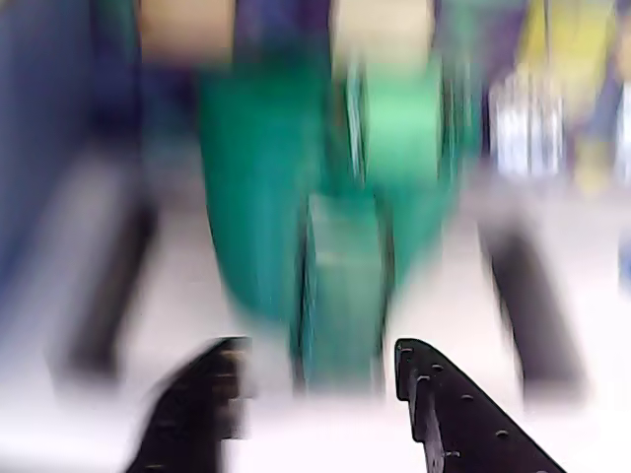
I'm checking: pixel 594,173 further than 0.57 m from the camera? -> No.
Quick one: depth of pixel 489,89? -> 0.391 m.
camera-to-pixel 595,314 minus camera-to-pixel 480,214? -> -0.062 m.
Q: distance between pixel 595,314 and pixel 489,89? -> 0.149 m.
